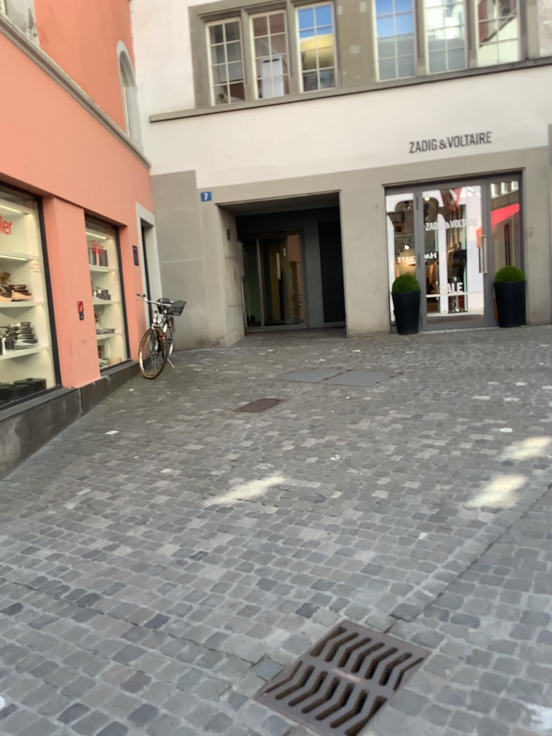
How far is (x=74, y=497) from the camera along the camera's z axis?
3992mm

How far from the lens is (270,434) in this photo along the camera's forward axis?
4941 mm

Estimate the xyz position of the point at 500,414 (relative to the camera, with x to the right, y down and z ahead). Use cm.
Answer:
(178, 38, 486)

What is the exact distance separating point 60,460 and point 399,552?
2987 mm

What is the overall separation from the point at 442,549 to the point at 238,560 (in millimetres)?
965

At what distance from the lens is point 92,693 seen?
6.82 ft

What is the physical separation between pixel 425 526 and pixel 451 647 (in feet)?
3.14

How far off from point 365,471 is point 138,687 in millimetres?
2158

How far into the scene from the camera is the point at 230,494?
12.4 ft

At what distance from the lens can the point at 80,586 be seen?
2832 millimetres

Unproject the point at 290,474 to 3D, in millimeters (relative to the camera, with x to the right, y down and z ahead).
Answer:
(87, 716, 4023)

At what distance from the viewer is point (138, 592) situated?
2732mm

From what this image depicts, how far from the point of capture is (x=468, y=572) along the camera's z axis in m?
2.62

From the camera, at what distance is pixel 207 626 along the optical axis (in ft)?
7.93

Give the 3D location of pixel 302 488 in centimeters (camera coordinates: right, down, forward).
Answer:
(15, 76, 376)

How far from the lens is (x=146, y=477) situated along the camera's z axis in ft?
13.9

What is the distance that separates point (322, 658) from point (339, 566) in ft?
2.06
